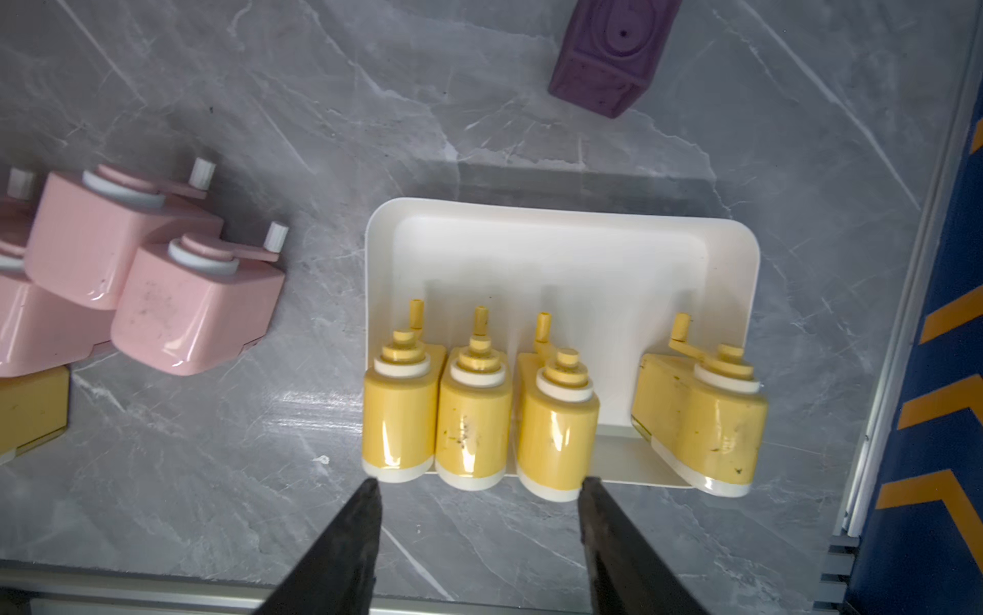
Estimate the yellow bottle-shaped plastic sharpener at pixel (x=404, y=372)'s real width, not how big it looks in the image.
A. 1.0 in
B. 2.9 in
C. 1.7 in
C. 1.7 in
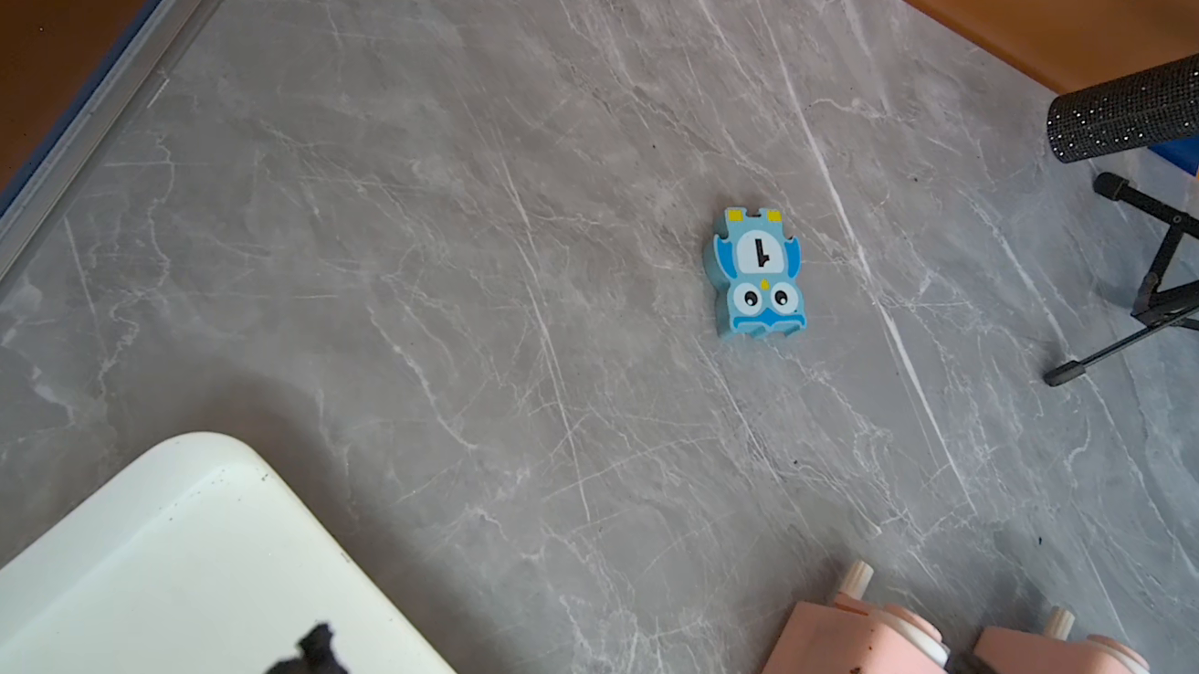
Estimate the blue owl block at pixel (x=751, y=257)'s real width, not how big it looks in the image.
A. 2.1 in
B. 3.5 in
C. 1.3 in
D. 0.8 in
A. 2.1 in
